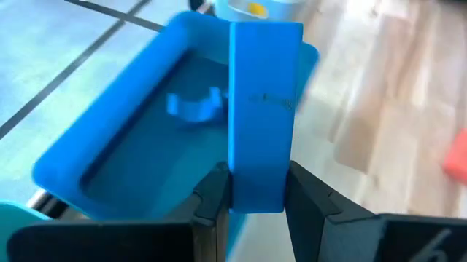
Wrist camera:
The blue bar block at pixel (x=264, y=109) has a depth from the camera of 8.5 centimeters.
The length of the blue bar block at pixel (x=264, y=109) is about 7.0 centimeters.
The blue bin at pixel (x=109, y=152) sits 27.0 centimeters from the camera.
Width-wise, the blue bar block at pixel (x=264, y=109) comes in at 2.4 centimeters.
